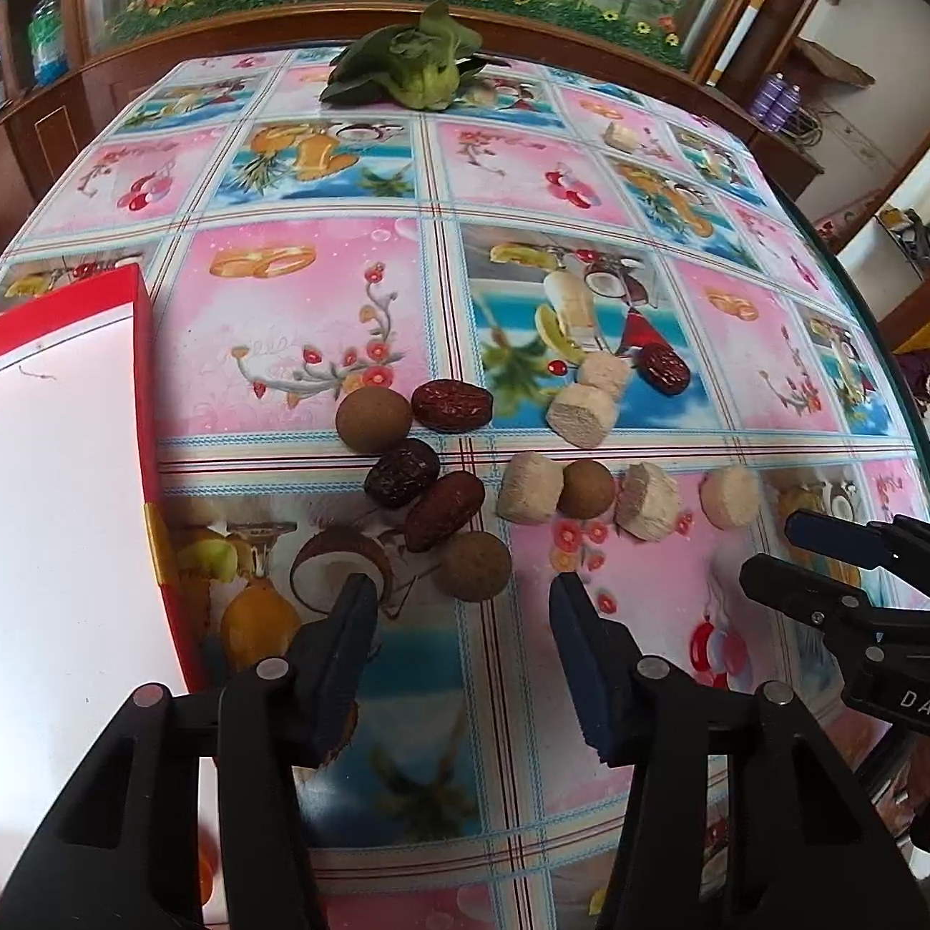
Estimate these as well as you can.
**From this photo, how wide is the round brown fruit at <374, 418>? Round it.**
1 in

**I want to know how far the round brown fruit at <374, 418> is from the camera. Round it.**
6 in

